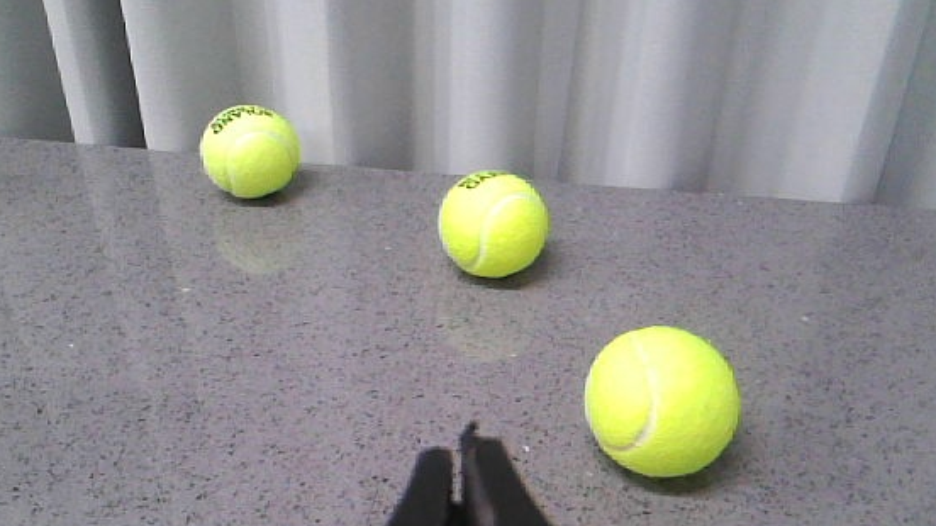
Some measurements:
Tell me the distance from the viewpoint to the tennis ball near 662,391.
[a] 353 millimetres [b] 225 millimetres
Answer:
a
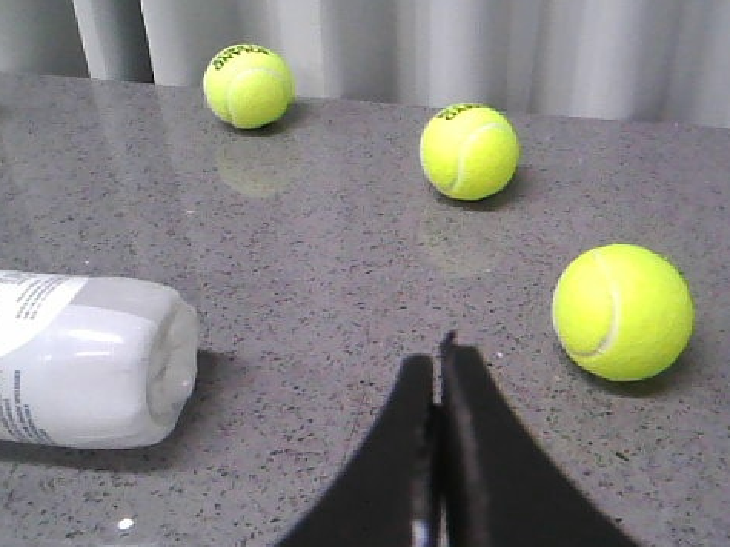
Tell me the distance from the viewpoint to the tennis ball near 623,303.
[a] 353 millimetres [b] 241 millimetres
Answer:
a
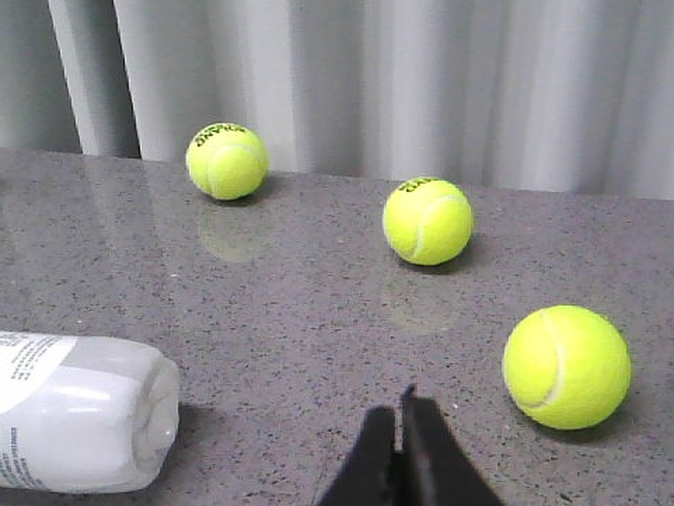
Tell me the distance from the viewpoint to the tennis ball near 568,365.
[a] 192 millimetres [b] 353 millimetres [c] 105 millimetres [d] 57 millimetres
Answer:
b
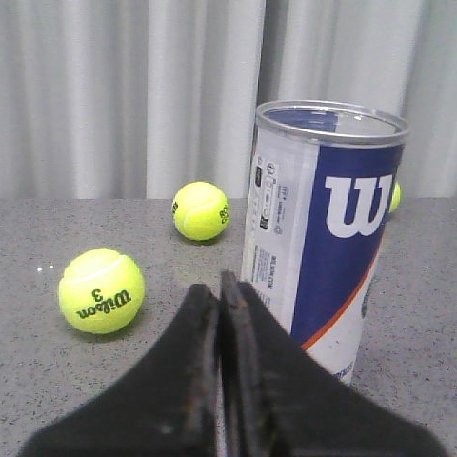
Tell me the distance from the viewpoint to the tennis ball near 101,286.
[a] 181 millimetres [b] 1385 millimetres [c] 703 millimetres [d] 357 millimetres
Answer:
d
